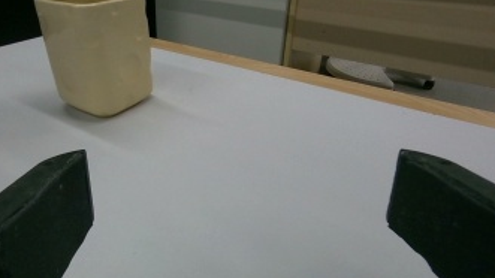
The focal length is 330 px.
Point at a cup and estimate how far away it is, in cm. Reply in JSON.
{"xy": [91, 18], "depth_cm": 27.1}
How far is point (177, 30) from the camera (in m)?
1.746
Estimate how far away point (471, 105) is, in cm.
170.5
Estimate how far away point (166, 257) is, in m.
0.189
